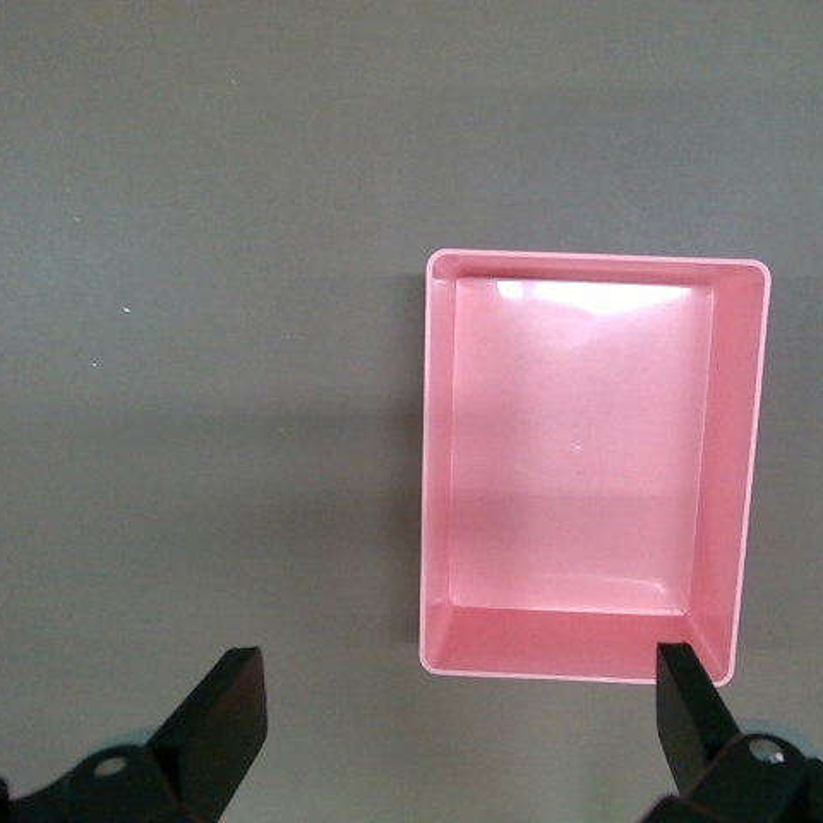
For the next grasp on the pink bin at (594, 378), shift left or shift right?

I'd say right.

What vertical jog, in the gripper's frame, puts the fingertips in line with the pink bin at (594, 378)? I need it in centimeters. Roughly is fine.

It's 4 centimeters up.

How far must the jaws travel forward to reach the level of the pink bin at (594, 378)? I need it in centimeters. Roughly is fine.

It's 41 centimeters.

